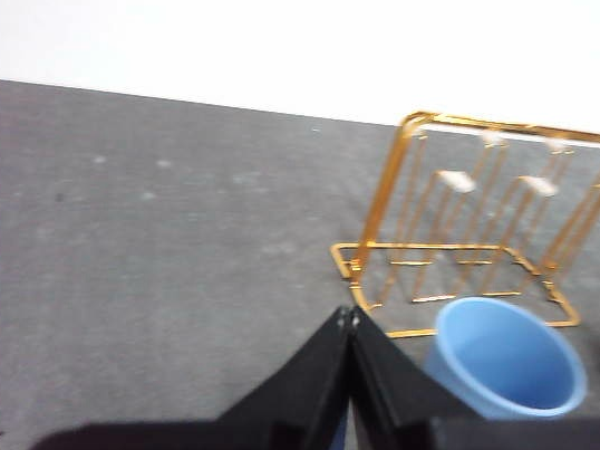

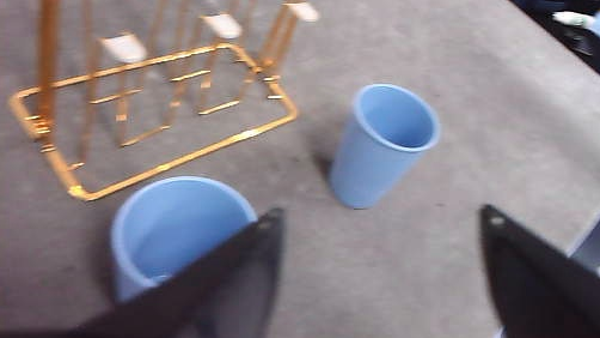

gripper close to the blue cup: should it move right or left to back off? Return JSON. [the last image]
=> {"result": "left"}
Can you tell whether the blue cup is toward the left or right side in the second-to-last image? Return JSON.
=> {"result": "right"}
